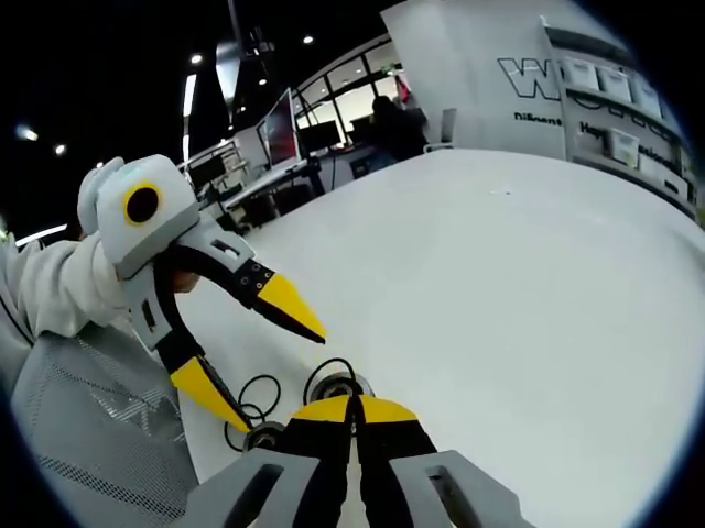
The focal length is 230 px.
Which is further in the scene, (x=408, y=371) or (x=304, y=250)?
(x=304, y=250)

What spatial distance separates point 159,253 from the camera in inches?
4.61

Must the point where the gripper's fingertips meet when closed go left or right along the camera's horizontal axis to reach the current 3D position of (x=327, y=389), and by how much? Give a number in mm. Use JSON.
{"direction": "left", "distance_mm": 22}

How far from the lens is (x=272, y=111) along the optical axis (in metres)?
0.620

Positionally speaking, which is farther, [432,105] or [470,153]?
[432,105]

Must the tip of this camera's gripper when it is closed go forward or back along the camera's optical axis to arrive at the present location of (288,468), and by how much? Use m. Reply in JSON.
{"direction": "back", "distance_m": 0.079}

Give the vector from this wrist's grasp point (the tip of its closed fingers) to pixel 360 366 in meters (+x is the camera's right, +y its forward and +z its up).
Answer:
(0.000, 0.044, -0.004)

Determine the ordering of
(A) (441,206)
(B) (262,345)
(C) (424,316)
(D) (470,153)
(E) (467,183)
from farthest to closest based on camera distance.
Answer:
(D) (470,153), (E) (467,183), (A) (441,206), (B) (262,345), (C) (424,316)

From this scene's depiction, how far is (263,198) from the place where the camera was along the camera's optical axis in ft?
8.466

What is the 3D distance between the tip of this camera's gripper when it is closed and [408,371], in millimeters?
45

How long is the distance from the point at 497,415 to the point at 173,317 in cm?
20.6

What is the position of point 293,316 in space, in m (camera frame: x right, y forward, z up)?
(-0.035, 0.127, -0.020)

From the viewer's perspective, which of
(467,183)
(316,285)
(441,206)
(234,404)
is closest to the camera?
(234,404)

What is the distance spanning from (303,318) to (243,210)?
3.391 meters

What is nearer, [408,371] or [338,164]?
[408,371]

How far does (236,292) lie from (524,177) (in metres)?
0.588

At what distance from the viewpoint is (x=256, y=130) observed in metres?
3.852

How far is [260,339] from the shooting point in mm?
223

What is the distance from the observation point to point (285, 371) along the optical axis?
0.182 metres

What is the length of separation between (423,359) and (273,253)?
31.7 cm

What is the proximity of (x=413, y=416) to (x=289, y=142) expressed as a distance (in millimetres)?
707

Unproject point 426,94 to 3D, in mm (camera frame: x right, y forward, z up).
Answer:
(676, 1597, 1761)

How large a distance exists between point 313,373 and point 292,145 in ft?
2.010

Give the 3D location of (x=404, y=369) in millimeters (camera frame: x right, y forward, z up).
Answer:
(36, 157, -64)

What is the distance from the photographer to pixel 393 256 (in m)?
0.275

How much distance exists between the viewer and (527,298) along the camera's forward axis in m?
0.166

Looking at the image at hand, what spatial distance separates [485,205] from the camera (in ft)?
1.068
